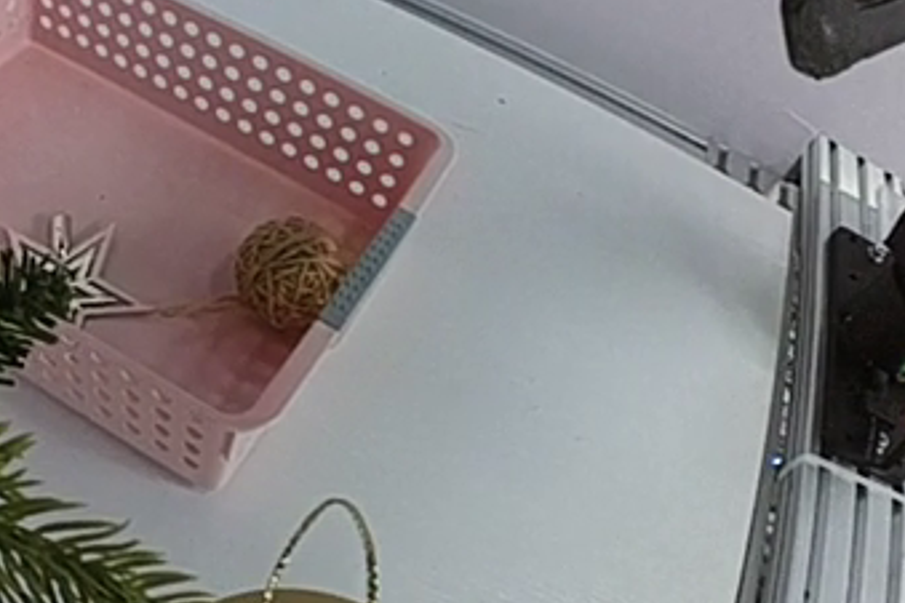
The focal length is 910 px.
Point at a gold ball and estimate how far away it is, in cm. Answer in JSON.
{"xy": [289, 270], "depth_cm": 43.4}
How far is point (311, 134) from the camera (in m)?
0.500
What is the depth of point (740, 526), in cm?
45.6
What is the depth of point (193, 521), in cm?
39.3
